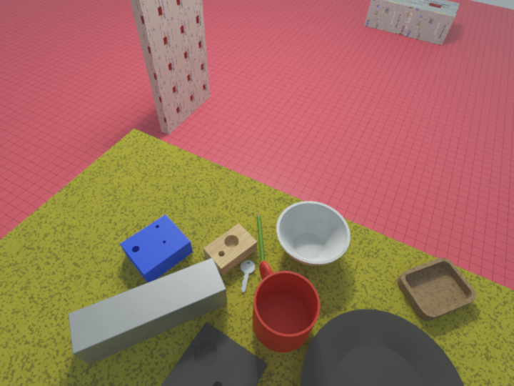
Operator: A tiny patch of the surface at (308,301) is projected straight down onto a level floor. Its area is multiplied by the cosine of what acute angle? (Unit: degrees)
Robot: 90
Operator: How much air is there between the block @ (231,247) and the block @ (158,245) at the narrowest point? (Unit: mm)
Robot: 22
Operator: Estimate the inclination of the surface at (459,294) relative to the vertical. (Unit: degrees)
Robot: 89
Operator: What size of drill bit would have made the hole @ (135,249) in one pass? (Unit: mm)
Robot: 12
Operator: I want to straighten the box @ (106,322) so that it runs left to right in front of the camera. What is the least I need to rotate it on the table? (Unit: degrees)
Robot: 25
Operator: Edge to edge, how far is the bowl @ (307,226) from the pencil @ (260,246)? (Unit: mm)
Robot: 38
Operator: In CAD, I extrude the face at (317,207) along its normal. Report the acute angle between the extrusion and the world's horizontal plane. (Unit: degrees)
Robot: 20
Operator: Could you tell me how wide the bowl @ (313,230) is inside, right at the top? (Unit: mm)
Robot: 116
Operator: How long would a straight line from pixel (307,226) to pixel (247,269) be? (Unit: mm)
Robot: 139
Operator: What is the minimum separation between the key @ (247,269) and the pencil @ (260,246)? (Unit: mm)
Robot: 10
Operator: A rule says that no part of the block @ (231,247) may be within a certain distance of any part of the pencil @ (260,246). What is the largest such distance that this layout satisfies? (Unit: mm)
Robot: 4
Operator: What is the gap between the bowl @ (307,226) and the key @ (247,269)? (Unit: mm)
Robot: 59
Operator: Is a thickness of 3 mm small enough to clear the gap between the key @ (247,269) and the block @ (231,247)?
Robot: yep
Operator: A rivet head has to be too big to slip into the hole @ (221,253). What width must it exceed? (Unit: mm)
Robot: 11
